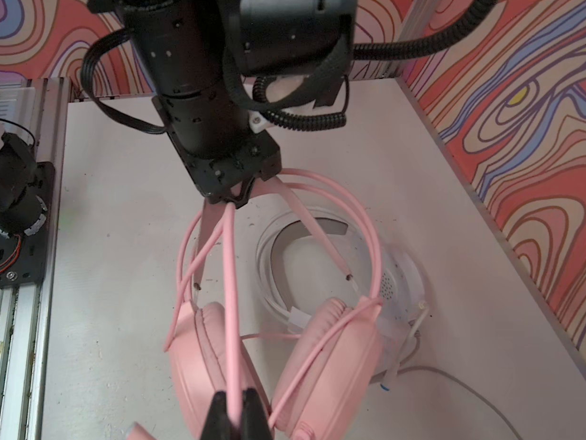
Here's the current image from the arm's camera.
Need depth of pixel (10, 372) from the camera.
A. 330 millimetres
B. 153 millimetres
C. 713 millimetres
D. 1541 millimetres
A

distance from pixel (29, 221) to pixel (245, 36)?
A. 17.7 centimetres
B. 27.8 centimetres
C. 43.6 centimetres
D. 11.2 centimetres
C

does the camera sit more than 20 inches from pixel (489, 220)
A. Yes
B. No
A

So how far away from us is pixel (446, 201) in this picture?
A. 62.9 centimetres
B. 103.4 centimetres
A

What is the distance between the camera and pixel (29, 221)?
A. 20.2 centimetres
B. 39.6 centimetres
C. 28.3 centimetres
B

